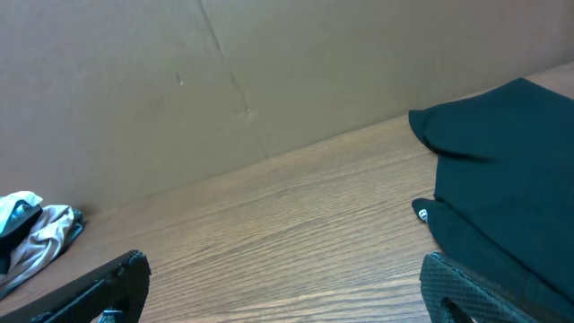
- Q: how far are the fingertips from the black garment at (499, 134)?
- 430 mm
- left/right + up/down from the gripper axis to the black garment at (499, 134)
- 294 mm to the right, then 61 mm down
